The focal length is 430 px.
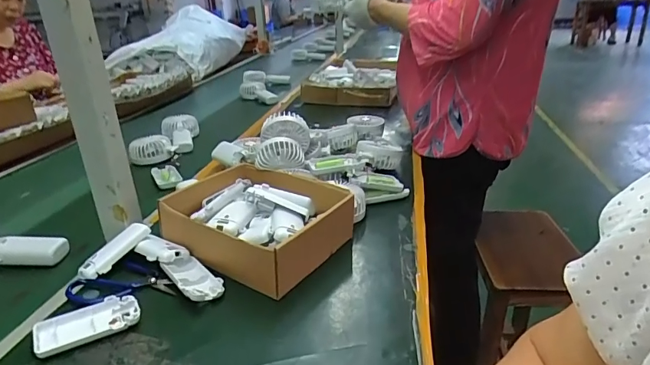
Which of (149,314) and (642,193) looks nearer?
(642,193)

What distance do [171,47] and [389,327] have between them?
4.536ft

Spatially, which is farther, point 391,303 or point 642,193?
point 391,303

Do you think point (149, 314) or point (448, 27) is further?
point (448, 27)

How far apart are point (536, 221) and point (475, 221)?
145 millimetres

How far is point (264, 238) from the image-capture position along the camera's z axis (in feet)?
1.744

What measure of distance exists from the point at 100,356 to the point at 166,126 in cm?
67.4

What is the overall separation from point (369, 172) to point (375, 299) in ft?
0.950

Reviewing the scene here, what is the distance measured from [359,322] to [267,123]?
0.410 metres

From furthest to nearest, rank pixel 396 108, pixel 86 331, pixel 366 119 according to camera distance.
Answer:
pixel 396 108 > pixel 366 119 > pixel 86 331

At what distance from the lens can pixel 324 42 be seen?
234.9 cm

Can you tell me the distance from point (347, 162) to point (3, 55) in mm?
1255

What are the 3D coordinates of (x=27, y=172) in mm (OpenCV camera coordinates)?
(-580, -19, 846)

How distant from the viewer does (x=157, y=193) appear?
30.64 inches

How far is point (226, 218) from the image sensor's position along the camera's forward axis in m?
0.550

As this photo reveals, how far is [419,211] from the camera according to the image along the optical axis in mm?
697

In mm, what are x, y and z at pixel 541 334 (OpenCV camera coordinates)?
(180, 127, 361)

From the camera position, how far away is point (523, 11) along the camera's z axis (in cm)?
79.4

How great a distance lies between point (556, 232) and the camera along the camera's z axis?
1017 mm

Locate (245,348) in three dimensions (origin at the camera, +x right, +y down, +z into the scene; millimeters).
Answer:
(-77, 162, 423)

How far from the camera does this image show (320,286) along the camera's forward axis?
0.529m

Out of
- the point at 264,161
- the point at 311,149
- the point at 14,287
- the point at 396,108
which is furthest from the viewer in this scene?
the point at 396,108

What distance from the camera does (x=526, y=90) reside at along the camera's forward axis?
0.893 metres
